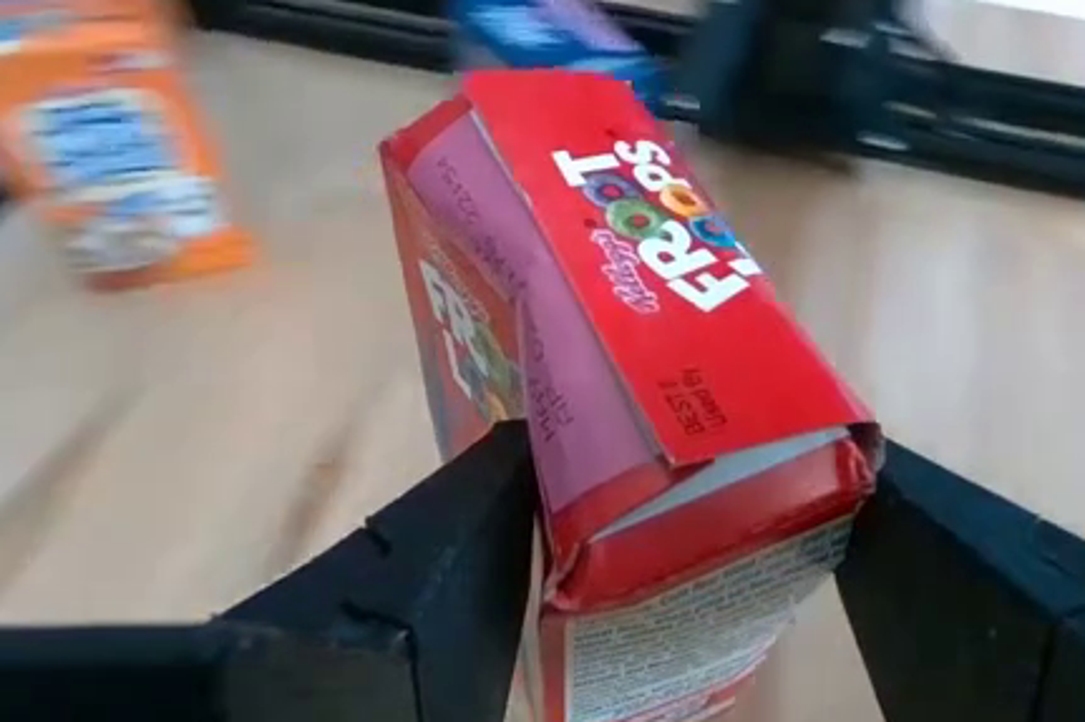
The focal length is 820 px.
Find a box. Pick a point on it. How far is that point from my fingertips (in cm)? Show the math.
Where the fingertips would meet: pixel (689, 451), depth ≈ 10.9 cm
Box: pixel (633, 403), depth ≈ 7.8 cm
Ahead = object depth − fingertip depth = 7.8 − 10.9 = -3.1 cm
Right of the fingertips ≈ -0.8 cm
Down from the fingertips ≈ -1.0 cm
Total distance = √(ahead² + right² + down²) = √((-3.1)² + (-0.8)² + (-1.0)²) = 3.4 cm
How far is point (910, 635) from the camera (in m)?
0.079
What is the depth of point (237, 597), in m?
0.289
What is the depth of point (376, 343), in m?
0.360
